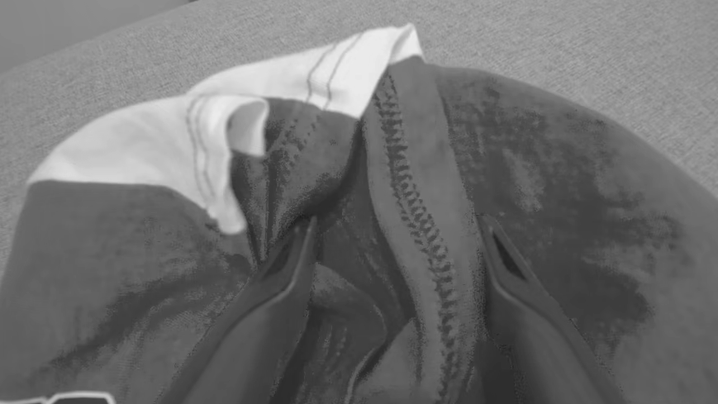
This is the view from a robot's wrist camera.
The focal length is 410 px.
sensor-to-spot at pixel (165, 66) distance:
0.218 m
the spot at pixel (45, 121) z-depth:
0.200 m
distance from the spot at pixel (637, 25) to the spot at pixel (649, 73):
0.044 m
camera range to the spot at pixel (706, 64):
0.206 m
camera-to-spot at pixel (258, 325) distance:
0.075 m
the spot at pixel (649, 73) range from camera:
0.201 m
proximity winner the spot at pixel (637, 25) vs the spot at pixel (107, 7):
the spot at pixel (637, 25)
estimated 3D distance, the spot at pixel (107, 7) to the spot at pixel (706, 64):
0.591 m
